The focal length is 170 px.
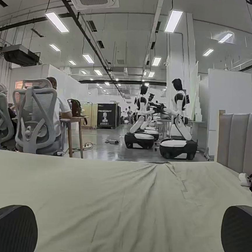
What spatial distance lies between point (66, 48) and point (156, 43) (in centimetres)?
416.3

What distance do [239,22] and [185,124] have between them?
5662 mm

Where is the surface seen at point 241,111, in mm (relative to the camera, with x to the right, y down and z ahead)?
(2253, -288, 2739)

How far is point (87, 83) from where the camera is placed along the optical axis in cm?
773.0

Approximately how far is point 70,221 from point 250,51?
9.06 m

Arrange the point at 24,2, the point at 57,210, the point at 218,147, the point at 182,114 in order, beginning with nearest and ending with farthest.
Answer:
the point at 57,210, the point at 218,147, the point at 182,114, the point at 24,2

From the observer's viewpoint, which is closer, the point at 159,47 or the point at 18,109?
the point at 18,109

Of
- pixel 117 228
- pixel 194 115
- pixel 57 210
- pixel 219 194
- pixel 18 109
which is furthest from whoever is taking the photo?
pixel 194 115

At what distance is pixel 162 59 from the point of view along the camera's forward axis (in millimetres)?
6925

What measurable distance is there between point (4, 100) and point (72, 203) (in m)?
1.73

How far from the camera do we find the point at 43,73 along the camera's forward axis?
6315 mm

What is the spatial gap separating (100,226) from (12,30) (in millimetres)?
8514

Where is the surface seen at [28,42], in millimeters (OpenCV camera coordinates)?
(-4374, -3719, 6003)

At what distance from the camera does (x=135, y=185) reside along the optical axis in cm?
69.2

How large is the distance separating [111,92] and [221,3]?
605.5 cm

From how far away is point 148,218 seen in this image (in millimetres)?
448

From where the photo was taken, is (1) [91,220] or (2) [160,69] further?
(2) [160,69]

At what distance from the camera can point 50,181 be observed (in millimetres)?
674

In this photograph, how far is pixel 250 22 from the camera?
457.0 centimetres

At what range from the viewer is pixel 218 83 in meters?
2.81

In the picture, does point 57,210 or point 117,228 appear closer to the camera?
point 117,228

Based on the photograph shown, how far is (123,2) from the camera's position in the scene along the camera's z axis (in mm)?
4880

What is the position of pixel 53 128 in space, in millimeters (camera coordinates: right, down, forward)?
(-730, 25, 1570)
